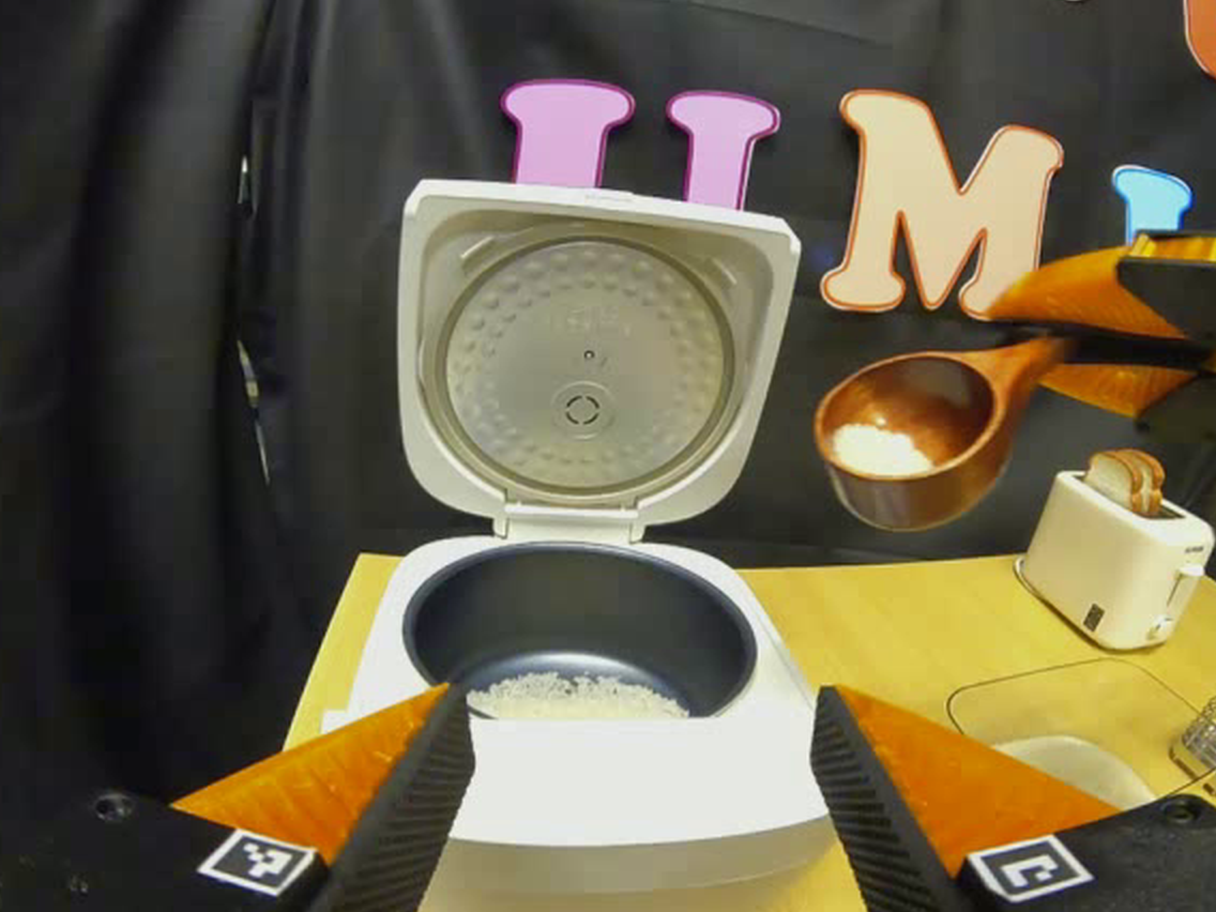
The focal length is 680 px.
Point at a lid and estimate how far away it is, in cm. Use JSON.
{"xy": [591, 298], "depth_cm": 38.5}
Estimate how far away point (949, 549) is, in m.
0.891
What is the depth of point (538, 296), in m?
0.381
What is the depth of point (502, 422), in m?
0.418
